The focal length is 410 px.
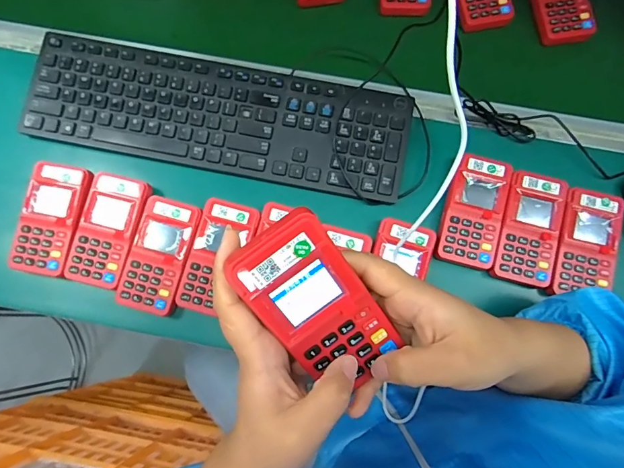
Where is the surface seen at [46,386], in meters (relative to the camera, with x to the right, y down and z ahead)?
(-0.690, 0.398, 1.072)

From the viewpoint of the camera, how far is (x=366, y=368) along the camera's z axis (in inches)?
10.45

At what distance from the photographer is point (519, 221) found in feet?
1.424

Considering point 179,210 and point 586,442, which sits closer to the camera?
point 586,442

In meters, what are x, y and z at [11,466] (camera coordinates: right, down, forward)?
(-0.339, 0.263, 0.466)

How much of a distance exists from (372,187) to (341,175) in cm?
3.7

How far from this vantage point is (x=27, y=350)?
3.838ft

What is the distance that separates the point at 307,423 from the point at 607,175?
16.96 inches

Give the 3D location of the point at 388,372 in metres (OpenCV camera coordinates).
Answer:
(0.047, 0.085, 0.250)

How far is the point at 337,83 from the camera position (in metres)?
0.477

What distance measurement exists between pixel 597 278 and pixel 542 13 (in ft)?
1.071

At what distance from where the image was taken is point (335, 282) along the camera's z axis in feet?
0.800

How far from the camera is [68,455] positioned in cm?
51.1

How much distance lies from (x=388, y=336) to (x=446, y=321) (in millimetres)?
39

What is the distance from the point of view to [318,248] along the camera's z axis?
23.1cm

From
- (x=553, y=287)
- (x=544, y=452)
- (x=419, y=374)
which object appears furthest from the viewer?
(x=553, y=287)

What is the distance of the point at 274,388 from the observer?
0.772 feet

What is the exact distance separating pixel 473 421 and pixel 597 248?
228 mm

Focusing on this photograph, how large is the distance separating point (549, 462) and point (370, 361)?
0.147 m

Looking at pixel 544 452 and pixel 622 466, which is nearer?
pixel 622 466

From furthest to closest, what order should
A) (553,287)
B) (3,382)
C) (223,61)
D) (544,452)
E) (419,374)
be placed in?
(3,382)
(223,61)
(553,287)
(544,452)
(419,374)

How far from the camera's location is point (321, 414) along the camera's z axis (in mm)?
221

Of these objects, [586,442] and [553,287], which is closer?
[586,442]
